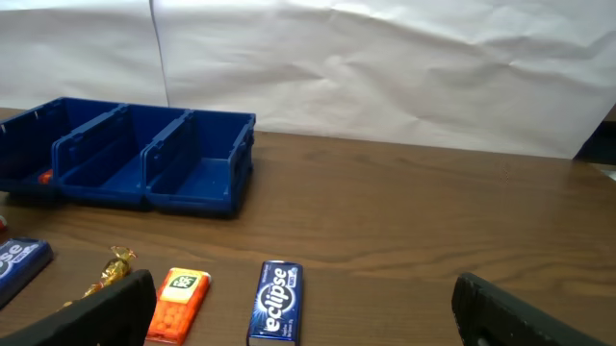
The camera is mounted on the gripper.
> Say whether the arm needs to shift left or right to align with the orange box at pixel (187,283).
Left
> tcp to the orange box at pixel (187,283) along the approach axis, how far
4.9 inches
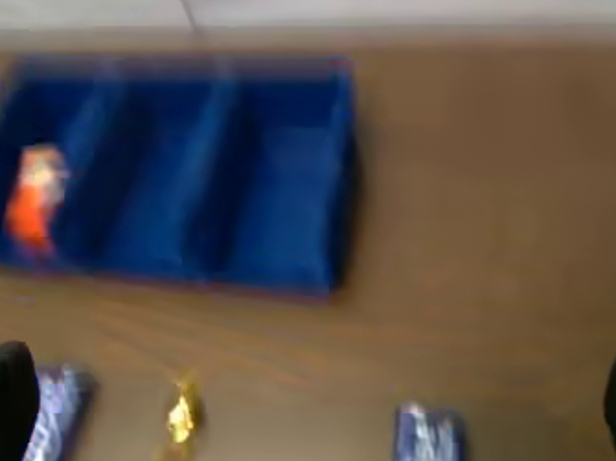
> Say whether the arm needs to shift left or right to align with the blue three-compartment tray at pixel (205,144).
Left
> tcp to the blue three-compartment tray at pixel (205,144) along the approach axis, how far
12.5 inches
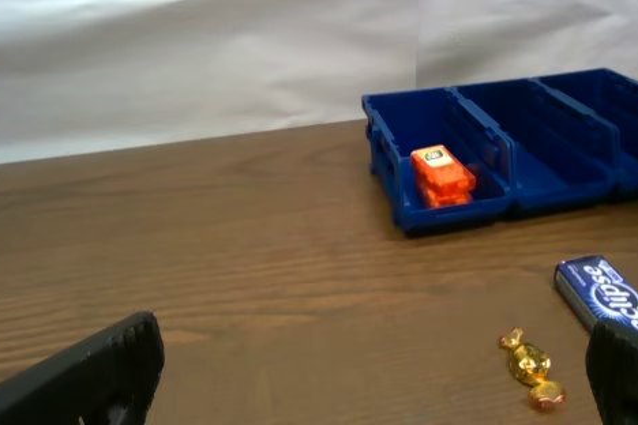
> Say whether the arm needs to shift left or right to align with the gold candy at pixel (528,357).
Right
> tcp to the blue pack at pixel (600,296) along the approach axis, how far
6.7 inches
